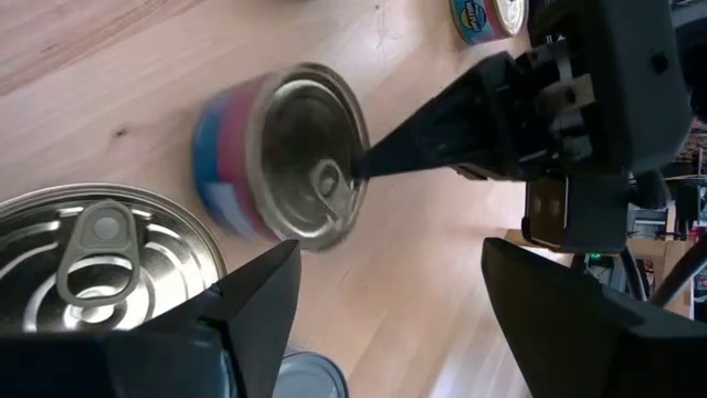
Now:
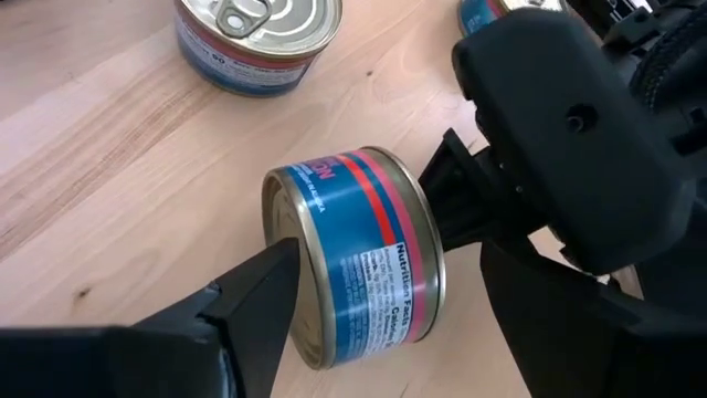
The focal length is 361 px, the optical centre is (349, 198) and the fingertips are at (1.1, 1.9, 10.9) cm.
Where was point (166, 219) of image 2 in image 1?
[199, 85]
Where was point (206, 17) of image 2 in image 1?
out of view
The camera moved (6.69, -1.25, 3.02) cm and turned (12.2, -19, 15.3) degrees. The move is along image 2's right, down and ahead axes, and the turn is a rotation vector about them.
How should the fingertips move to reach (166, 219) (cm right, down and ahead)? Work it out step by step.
Same point in image 1: (199, 85)
Lens distortion: small
With the camera's turn undone = (199, 85) rotated by (-12.2, 19, -15.3) degrees = (317, 194)
Parallax in x = 317 − 166 = 151 px
Pixels from centre = 317 − 349 = -32 px
Depth = (focal length × move right − pixels from centre × move ahead) / parallax = (361 × 6.69 − (-32) × 3.02) / 151 = (2415.09 − (-96.64)) / 151 = 2511.73 / 151 = 16.6 cm
Right of the camera = (x − centre x) × depth / focal length = (166 − 349) × 16.6 / 361 = -8.4 cm
Down from the camera = (y − centre y) × depth / focal length = (219 − 198) × 16.6 / 361 = 1.0 cm
Offset = (right, down, depth) − fingertips = (-8.4, 1.0, 16.6) − (1.1, 1.9, 10.9) = (-9.5, -0.9, 5.7) cm
Between the fingers? no
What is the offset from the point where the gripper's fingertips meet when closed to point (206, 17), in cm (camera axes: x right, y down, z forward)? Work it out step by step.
Same point in image 1: out of view, so can't triangulate
Depth ≈ 16.0 cm
Right of the camera ≈ -6.5 cm
Down from the camera ≈ -8.1 cm
Offset = (right, down, depth) − fingertips = (-6.5, -8.1, 16.0) − (1.1, 1.9, 10.9) = (-7.6, -10.0, 5.1) cm
Between the fingers? no
